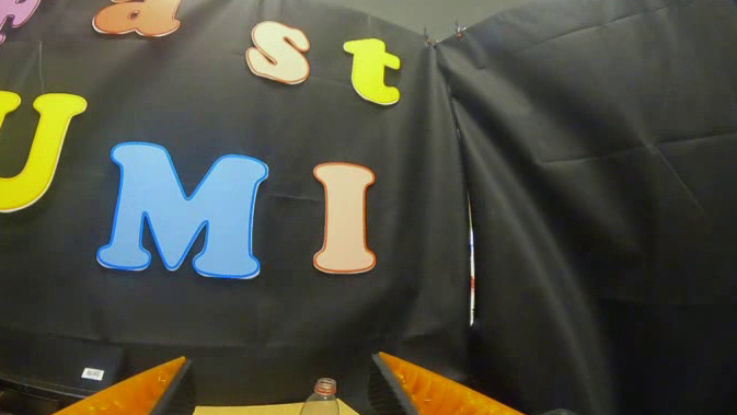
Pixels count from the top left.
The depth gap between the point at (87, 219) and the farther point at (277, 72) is 31.7 centimeters.
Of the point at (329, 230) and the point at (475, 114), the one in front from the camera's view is the point at (329, 230).
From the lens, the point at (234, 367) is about 60.2 centimeters away.
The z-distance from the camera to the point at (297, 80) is 82.2 centimeters.
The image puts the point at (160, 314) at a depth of 53.1 centimeters.
